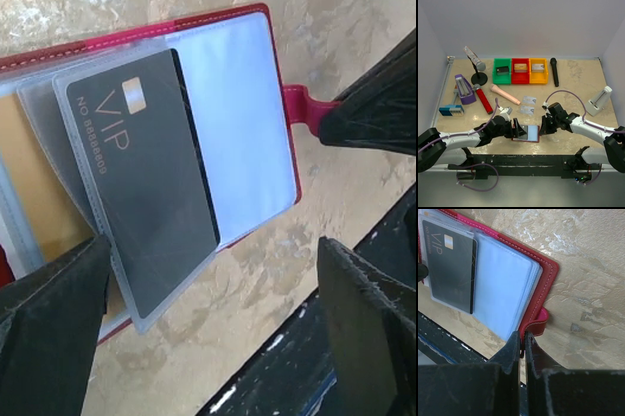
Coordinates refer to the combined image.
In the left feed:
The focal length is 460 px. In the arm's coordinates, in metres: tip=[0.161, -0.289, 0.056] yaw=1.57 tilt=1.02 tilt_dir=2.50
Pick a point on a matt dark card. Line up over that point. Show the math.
Matt dark card: at (147, 167)
Going straight down, the gripper lands at: (161, 233)
Gap right in the picture ≈ -0.007 m
Gap up in the picture ≈ 0.025 m
Picture right, in the arm's axes = (cos(yaw), sin(yaw)) = (cos(1.57), sin(1.57)) = (0.001, 1.000)
Picture up, in the arm's axes = (-sin(yaw), cos(yaw)) = (-1.000, 0.001)
Move = gap right × picture right + gap up × picture up = -0.007 × (0.001, 1.000) + 0.025 × (-1.000, 0.001) = (-0.025, -0.007) m
New position = tip + move = (0.161, -0.289) + (-0.025, -0.007) = (0.136, -0.296) m
Length of the move = √((-0.025)² + (-0.007)²) = 0.026 m
Already lined up (within 0.02 m)? 0.026 ≥ 0.02, so no
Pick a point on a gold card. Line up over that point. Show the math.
Gold card: at (28, 179)
Going straight down, the gripper lands at: (161, 233)
Gap right in the picture ≈ -0.044 m
Gap up in the picture ≈ 0.023 m
Picture right, in the arm's axes = (cos(yaw), sin(yaw)) = (cos(1.57), sin(1.57)) = (0.001, 1.000)
Picture up, in the arm's axes = (-sin(yaw), cos(yaw)) = (-1.000, 0.001)
Move = gap right × picture right + gap up × picture up = -0.044 × (0.001, 1.000) + 0.023 × (-1.000, 0.001) = (-0.023, -0.044) m
New position = tip + move = (0.161, -0.289) + (-0.023, -0.044) = (0.138, -0.333) m
Length of the move = √((-0.023)² + (-0.044)²) = 0.050 m
Already lined up (within 0.02 m)? 0.050 ≥ 0.02, so no
